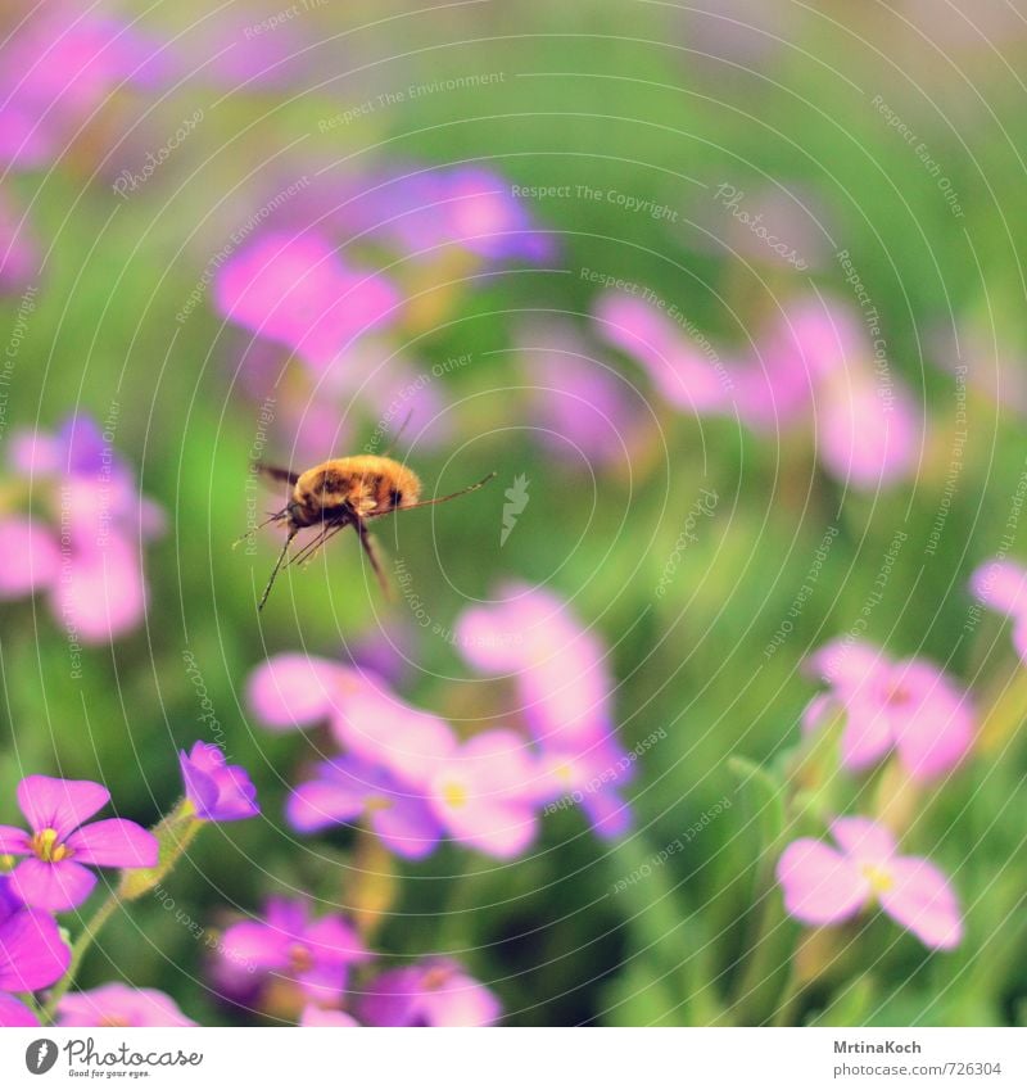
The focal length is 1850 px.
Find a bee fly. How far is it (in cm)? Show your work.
Position in the image: (344, 503)
Endpoints: (236, 542), (493, 473)
Span in pixels = sqrt((493 - 236)**2 + (542 - 473)**2) = 266 px
Actual span ~ 2.1 cm
Depth = focal length * actual span / span in pixels = 1850 * 2.1 / 266 = 14.6 cm
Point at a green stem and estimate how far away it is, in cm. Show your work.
Position in the image: (132, 889)
Endpoints: (43, 1012), (191, 806)
Span in pixels = sqrt((191 - 43)**2 + (1012 - 806)**2) = 254 px
Actual span ~ 2.0 cm
Depth = focal length * actual span / span in pixels = 1850 * 2.0 / 254 = 14.6 cm
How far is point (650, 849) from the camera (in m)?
0.149
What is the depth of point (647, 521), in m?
0.160
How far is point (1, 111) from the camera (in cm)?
16.1
